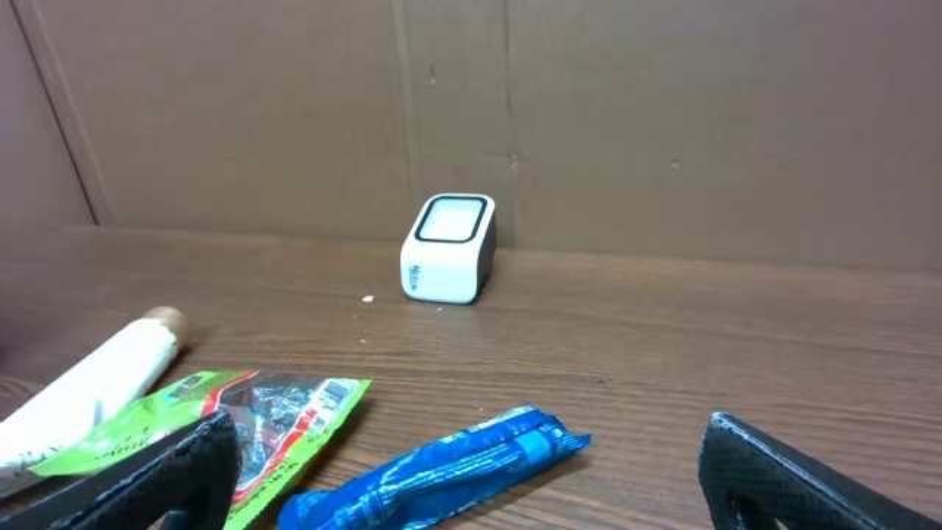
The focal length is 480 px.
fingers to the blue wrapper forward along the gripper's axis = 5.1 inches.
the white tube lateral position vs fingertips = 11.6 inches left.
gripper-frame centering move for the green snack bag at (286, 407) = 5.3 inches left, 6.7 inches down.
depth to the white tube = 15.4 inches.
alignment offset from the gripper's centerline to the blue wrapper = 0.3 inches left, 6.0 inches down.
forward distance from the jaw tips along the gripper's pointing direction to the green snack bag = 7.9 inches.
